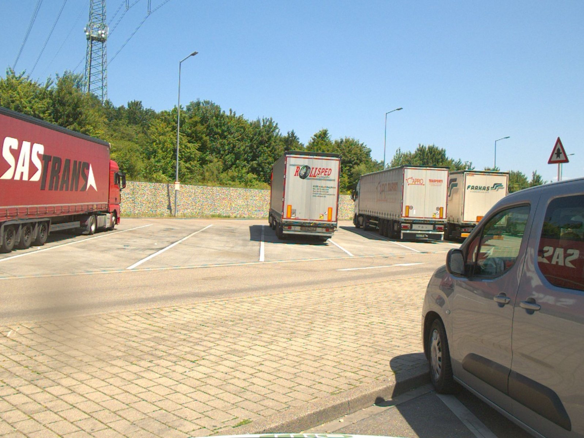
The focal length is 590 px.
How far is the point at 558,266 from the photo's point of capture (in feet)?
11.4

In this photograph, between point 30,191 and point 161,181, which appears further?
point 161,181

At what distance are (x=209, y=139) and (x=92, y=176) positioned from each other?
3150 cm

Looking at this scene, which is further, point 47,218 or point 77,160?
point 77,160

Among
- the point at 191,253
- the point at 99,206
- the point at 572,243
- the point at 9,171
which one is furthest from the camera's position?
the point at 99,206

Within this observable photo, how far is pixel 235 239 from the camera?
27.4 m

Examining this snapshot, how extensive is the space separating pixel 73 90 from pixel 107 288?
124 feet

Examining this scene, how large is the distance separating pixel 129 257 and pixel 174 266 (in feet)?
7.39

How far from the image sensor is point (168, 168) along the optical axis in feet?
166

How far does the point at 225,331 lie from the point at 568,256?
169 inches

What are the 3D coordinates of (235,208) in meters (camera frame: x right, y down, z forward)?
(-5.14, -0.87, 53.30)

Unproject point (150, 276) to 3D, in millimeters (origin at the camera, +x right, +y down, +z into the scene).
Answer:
(-3313, 1279, 13759)

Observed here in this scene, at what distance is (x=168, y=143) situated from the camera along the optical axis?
5041 centimetres

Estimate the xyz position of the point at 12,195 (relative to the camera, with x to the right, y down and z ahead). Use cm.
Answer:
(-830, -68, 1724)

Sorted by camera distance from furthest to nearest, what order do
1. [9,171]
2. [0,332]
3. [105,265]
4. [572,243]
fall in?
1. [9,171]
2. [105,265]
3. [0,332]
4. [572,243]

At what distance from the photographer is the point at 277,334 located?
22.5ft

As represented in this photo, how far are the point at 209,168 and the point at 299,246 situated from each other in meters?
29.5

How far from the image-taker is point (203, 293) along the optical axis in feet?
35.2

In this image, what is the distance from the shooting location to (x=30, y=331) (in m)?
6.47

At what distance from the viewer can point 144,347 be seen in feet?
20.0

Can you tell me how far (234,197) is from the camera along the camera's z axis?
53.5 metres

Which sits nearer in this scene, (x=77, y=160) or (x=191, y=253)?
(x=191, y=253)

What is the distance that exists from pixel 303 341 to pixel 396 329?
147cm
